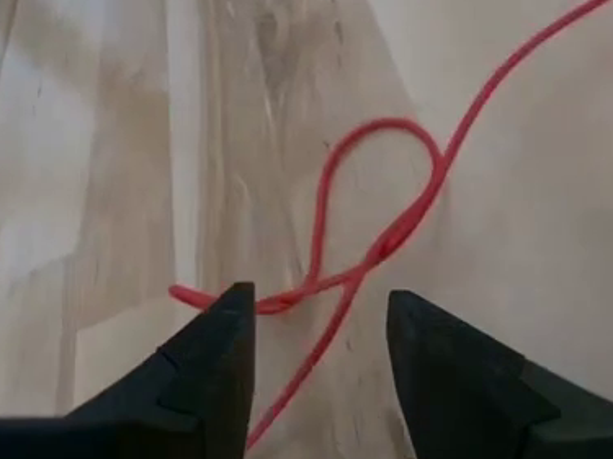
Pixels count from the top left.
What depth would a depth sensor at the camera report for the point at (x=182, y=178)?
0.189 m
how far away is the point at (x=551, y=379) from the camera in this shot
0.071 m
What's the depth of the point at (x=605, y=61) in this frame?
0.132 m
